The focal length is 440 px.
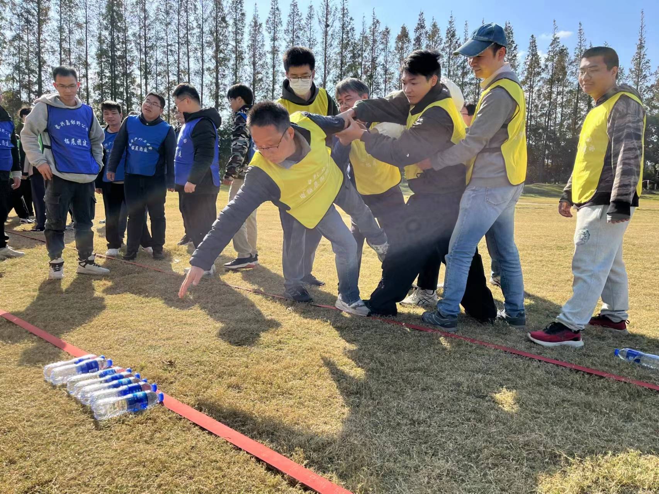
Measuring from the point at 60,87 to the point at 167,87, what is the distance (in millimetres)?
36713

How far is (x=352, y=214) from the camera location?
149 inches

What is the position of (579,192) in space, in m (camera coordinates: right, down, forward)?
(1.82, -0.40, 3.23)

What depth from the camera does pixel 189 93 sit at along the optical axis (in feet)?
16.9

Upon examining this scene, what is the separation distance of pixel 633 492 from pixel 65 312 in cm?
398

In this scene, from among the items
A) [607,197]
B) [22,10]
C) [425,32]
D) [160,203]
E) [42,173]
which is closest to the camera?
[607,197]

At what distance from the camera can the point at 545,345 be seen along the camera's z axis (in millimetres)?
3115

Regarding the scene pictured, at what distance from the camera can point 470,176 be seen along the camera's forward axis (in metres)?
3.26

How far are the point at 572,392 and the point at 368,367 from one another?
1141 mm

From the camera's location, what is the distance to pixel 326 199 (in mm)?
3404

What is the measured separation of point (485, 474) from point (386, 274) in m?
2.06

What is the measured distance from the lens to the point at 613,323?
139 inches

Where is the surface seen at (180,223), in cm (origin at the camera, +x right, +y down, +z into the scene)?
(-324, -51, 962)

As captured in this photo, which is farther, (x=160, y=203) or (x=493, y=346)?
(x=160, y=203)

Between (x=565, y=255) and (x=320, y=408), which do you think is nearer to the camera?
(x=320, y=408)

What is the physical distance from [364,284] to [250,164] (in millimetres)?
2240

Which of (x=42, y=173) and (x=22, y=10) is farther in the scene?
(x=22, y=10)

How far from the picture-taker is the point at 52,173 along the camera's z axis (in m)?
4.61

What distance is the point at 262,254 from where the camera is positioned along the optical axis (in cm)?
650

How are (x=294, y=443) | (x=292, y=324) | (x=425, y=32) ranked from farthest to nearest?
(x=425, y=32) → (x=292, y=324) → (x=294, y=443)

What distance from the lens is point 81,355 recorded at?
110 inches

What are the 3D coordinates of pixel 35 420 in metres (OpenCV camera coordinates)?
(-1.39, 0.82, 2.10)

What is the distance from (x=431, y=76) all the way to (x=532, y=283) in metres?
2.97
